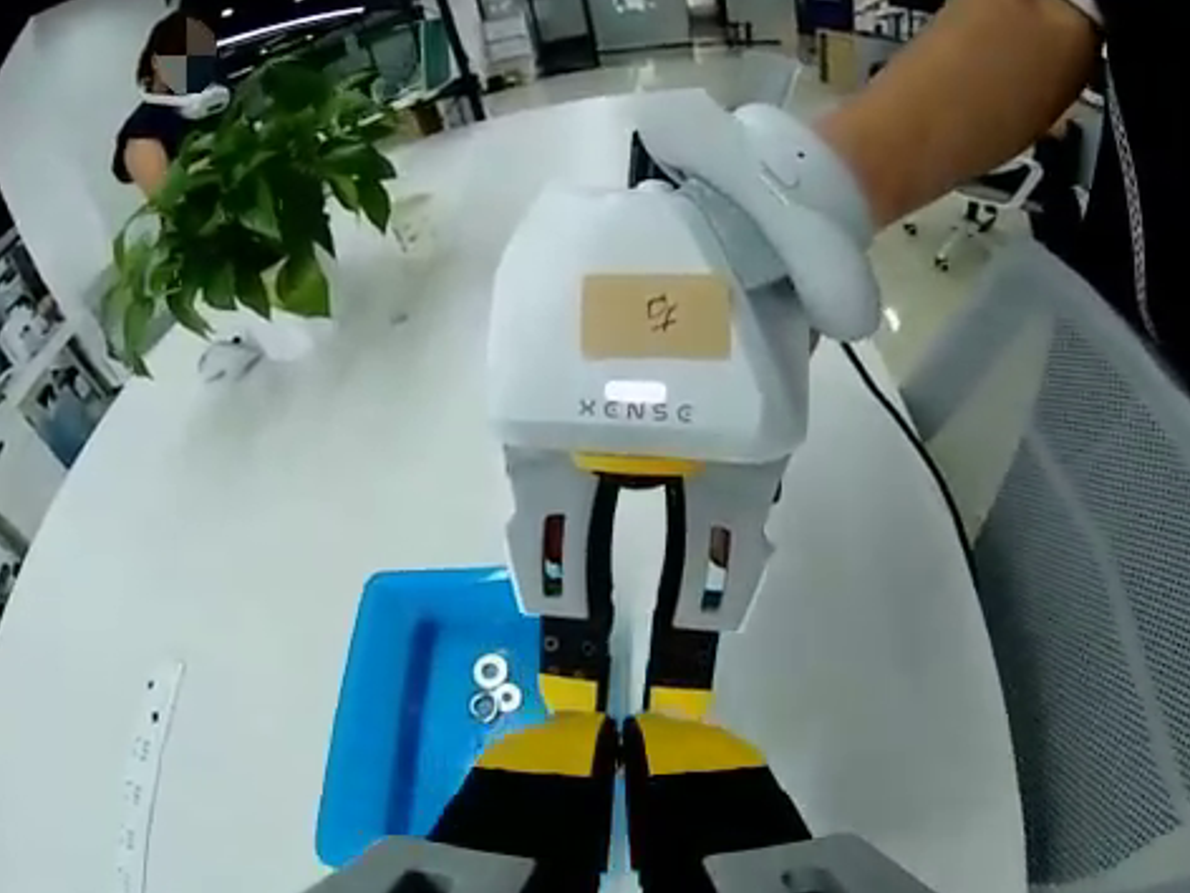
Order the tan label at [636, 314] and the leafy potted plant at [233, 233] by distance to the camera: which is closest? the tan label
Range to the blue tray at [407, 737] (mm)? 260 millimetres
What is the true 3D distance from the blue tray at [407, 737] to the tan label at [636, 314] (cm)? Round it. 27 centimetres
